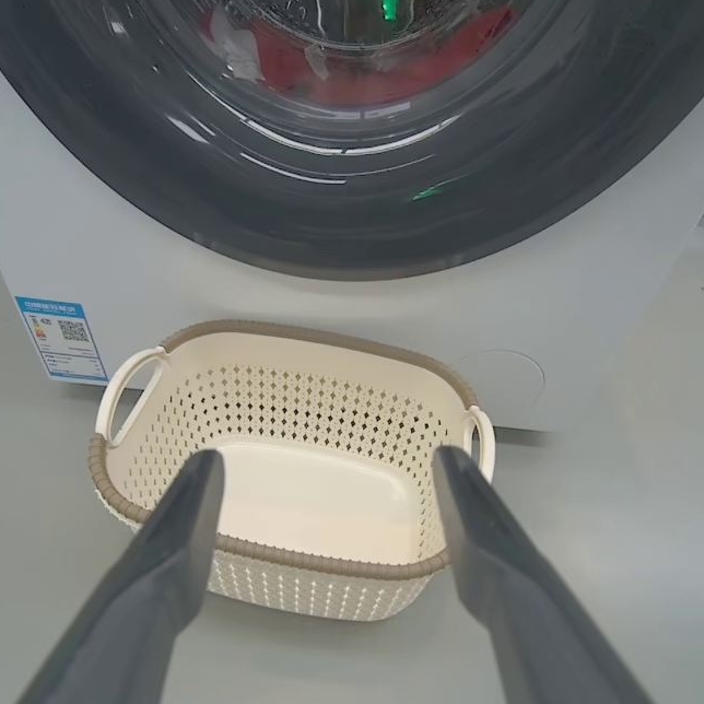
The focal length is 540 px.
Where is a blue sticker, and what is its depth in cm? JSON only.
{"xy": [61, 337], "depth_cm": 46.7}
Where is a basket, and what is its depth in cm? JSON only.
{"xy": [300, 339], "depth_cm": 43.7}
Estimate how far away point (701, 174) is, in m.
0.348
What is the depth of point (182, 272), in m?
0.422
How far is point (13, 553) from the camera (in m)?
0.402
